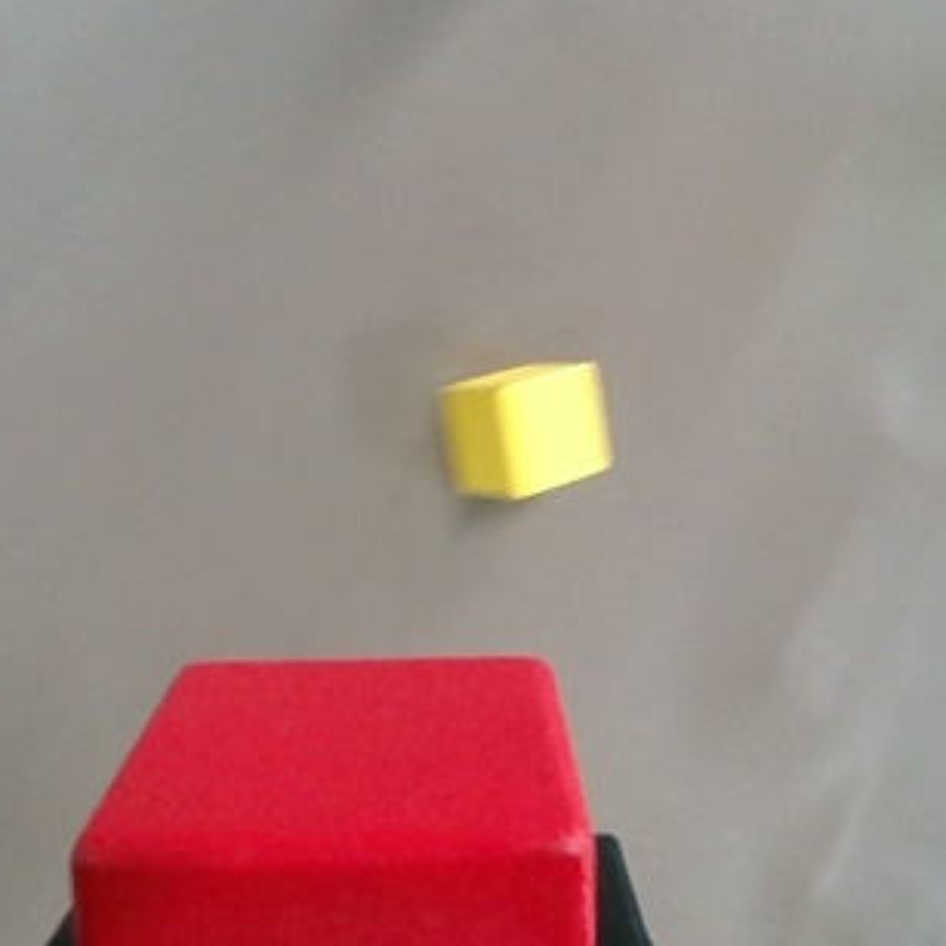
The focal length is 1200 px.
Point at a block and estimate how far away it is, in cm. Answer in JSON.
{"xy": [340, 855], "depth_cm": 11.0}
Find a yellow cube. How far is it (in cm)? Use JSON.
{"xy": [531, 423], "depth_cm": 52.9}
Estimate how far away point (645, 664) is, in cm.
63.5
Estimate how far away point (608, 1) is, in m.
0.615
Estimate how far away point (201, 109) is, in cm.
49.1
